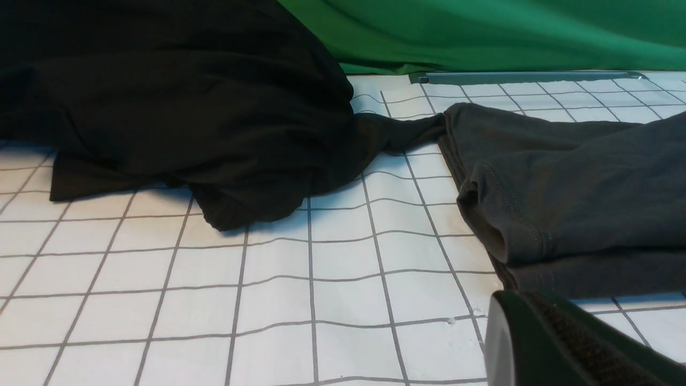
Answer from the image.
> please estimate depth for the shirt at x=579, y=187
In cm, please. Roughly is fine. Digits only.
34
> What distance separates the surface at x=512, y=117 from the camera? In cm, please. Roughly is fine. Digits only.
47
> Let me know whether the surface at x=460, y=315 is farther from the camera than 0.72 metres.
No
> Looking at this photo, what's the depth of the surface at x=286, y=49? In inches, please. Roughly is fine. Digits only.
17
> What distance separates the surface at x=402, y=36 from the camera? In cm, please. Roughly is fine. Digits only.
60
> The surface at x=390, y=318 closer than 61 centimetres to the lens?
Yes
